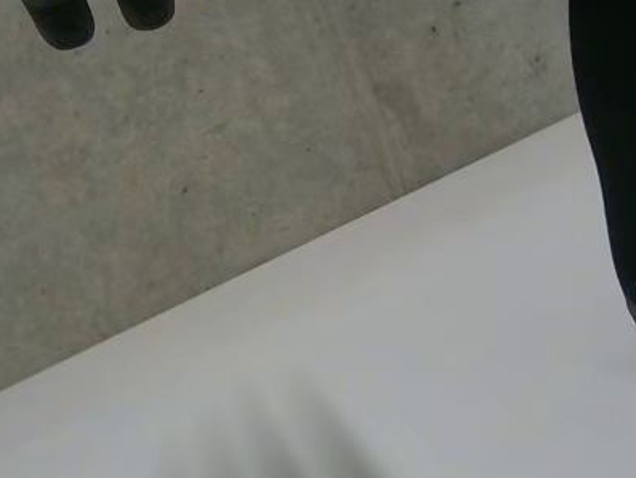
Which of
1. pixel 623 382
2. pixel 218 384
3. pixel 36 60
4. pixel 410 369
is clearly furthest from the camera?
pixel 36 60

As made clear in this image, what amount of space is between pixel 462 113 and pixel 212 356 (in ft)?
1.31

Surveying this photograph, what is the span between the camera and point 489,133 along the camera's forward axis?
2.311 feet

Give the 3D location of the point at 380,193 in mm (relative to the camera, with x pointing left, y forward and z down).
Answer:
(-68, 676, -50)

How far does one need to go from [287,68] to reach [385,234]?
198mm

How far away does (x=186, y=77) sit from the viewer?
600 millimetres

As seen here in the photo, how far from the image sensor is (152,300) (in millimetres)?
621

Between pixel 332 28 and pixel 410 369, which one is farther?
pixel 332 28

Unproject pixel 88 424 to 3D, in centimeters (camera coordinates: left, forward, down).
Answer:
(15.5, 43.5, 12.6)

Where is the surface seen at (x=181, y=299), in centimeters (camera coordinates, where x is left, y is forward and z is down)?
(13.4, 62.8, 5.9)

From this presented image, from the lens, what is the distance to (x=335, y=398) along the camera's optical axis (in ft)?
1.11

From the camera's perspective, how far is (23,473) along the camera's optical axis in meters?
0.40

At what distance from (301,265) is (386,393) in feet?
0.90

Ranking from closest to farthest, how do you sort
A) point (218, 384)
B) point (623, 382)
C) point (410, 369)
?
point (623, 382) < point (410, 369) < point (218, 384)

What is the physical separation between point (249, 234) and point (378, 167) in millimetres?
156

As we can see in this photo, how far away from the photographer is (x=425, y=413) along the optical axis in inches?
11.65

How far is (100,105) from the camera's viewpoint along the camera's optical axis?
1.906 feet

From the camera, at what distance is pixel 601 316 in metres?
0.31

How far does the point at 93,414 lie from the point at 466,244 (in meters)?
0.29

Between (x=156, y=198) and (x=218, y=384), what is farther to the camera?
(x=156, y=198)

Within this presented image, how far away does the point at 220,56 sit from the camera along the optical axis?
60.5cm

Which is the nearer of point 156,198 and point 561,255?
point 561,255

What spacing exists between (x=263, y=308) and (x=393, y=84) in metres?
0.29
